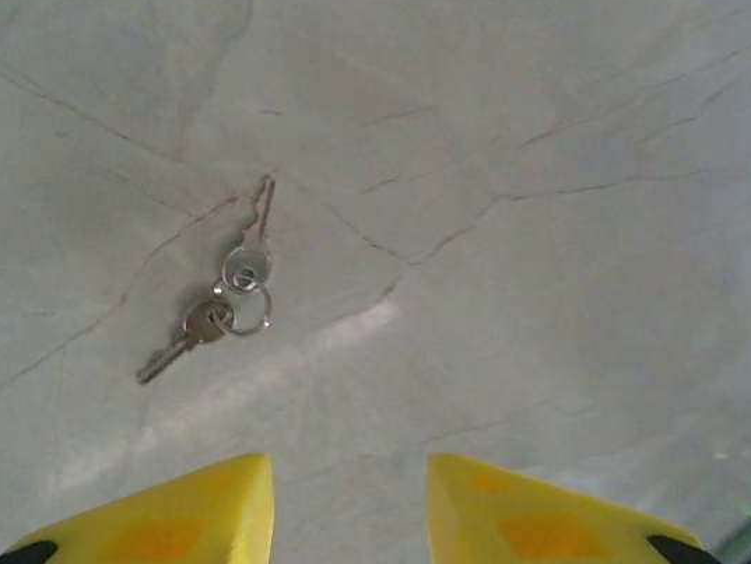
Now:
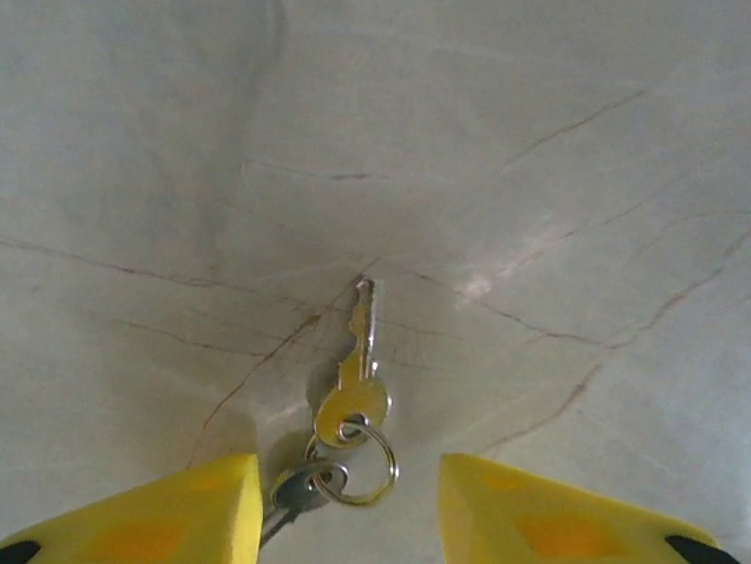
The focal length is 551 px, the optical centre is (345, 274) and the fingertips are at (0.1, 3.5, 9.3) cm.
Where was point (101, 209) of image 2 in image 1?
[118, 93]
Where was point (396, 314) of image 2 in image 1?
[284, 208]
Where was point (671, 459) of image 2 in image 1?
[442, 354]
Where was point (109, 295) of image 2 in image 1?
[109, 152]
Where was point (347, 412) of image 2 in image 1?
[243, 267]
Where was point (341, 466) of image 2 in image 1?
[233, 307]
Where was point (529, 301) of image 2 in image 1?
[364, 219]
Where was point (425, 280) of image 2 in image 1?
[304, 190]
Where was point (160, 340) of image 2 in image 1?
[133, 191]
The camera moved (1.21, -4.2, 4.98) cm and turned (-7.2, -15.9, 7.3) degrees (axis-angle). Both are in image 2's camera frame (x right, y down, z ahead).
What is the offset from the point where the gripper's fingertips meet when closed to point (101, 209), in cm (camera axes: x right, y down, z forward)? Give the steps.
Match in image 1: (118, 93)
Lens distortion: small
Without the rotation = (118, 93) rotated by (7.2, 15.9, -7.3) degrees = (252, 50)
Parallax in y = 50 − 209 = -159 px
Pixels from centre = 50 − 274 = -224 px
Depth = (focal length × move down − pixels from centre × move ahead) / parallax = (551 × (-4.2) − (-224) × 4.98) / (-159) = (-2314.2 − (-1115.52)) / (-159) = -1198.68 / (-159) = 7.5 cm
Right of the camera = (x − centre x) × depth / focal length = (101 − 345) × 7.5 / 551 = -3.3 cm
Down from the camera = (y − centre y) × depth / focal length = (209 − 274) × 7.5 / 551 = -0.9 cm
From the fingertips = (right, down, depth) − fingertips = (-3.3, -0.9, 7.5) − (0.1, 3.5, 9.3) = (-3.4, -4.4, -1.8) cm
If I closed now, would that point be between the fingertips? no
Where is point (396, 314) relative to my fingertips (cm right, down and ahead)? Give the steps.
Match in image 1: (284, 208)
Lens distortion: small
Without the rotation = (284, 208) rotated by (7.2, 15.9, -7.3) degrees = (425, 134)
Parallax in y = 134 − 314 = -180 px
Pixels from centre = 134 − 274 = -140 px
Depth = (focal length × move down − pixels from centre × move ahead) / parallax = (551 × (-4.2) − (-140) × 4.98) / (-180) = (-2314.2 − (-697.2)) / (-180) = -1617 / (-180) = 9.0 cm
Right of the camera = (x − centre x) × depth / focal length = (396 − 345) × 9.0 / 551 = 0.8 cm
Down from the camera = (y − centre y) × depth / focal length = (314 − 274) × 9.0 / 551 = 0.7 cm
From the fingertips = (right, down, depth) − fingertips = (0.8, 0.7, 9.0) − (0.1, 3.5, 9.3) = (0.7, -2.8, -0.3) cm
If I closed now, would that point be between the fingertips? no
